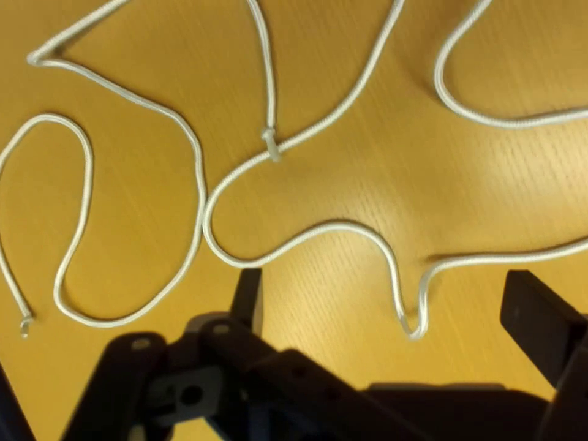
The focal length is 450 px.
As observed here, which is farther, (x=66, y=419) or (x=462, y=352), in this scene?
(x=66, y=419)

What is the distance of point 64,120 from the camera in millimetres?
395

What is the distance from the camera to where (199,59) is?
35.3 cm

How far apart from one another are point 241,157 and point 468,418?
0.299 m

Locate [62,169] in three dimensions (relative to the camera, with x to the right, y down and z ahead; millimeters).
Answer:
(-210, -46, 411)

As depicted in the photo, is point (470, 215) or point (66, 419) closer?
point (470, 215)

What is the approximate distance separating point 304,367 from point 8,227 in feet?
1.470

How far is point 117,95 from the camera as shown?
0.380 meters

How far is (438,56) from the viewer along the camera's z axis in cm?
30.6

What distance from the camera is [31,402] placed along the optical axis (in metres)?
0.486

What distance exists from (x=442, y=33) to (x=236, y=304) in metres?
0.258

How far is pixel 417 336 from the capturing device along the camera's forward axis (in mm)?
353

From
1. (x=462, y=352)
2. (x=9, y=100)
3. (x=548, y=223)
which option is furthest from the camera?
(x=9, y=100)

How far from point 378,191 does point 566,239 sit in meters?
0.134

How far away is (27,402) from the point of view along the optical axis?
19.21 inches

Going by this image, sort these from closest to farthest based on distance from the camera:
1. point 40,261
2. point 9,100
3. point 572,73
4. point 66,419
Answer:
1. point 572,73
2. point 9,100
3. point 40,261
4. point 66,419

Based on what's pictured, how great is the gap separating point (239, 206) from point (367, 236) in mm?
107

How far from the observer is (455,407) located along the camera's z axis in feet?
0.293

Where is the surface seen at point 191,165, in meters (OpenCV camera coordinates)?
(-0.085, -0.046, 0.374)

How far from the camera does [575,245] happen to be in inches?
12.18

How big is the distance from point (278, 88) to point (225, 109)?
47 mm

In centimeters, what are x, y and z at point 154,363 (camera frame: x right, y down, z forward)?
(-3.1, 3.2, 10.0)
